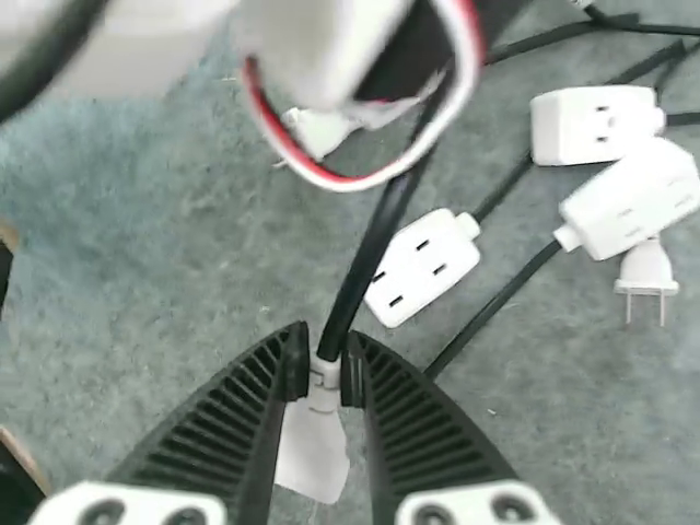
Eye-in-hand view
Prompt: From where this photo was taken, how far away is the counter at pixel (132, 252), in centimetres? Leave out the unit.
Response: 21.3

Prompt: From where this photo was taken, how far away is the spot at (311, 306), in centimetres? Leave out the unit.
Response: 21.8

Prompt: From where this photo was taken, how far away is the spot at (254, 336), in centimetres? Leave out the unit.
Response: 21.6

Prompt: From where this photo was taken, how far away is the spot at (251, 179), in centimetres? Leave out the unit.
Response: 21.7

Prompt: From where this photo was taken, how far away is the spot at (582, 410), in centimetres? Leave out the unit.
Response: 22.7

